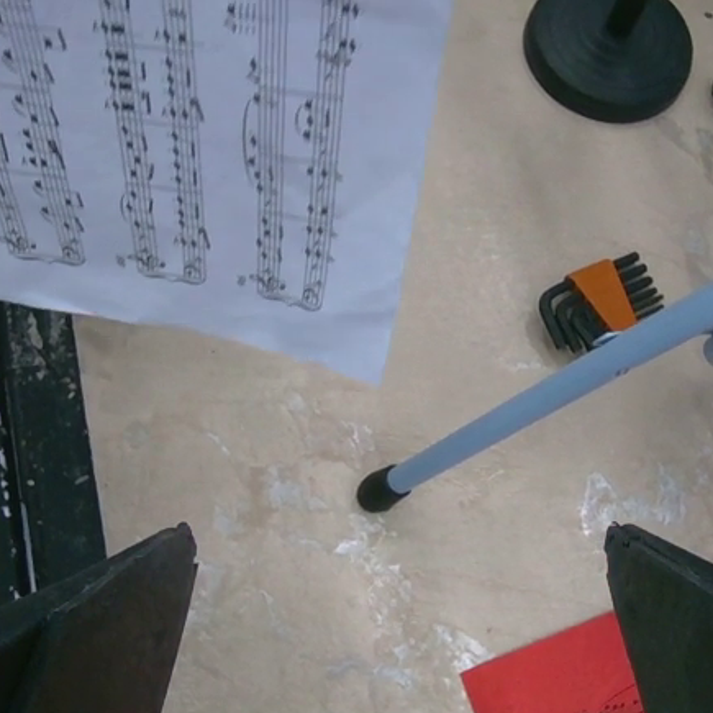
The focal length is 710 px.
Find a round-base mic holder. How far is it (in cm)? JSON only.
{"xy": [608, 40], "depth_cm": 44.2}
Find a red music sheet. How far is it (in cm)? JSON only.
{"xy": [554, 695], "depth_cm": 34.0}
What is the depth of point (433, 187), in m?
0.42
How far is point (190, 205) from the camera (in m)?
0.22
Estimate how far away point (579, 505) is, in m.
0.37
